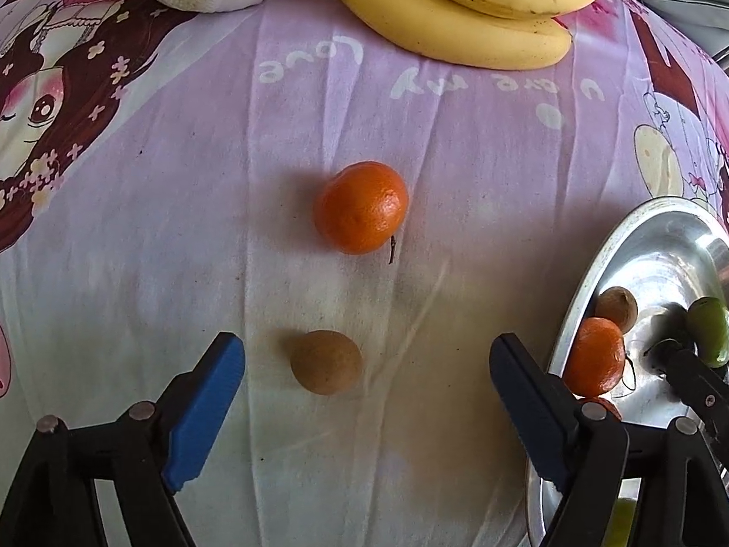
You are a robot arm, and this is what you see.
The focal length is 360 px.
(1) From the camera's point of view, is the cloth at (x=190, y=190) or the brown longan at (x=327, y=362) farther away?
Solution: The cloth
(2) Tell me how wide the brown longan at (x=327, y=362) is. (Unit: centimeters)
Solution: 2.6 cm
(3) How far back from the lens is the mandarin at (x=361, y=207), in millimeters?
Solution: 125 mm
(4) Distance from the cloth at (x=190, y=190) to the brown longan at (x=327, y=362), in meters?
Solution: 0.093 m
